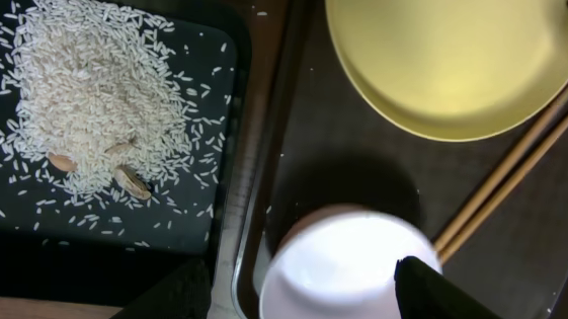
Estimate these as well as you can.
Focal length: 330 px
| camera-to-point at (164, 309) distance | 7 cm |
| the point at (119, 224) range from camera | 23 cm |
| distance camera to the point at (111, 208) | 23 cm |
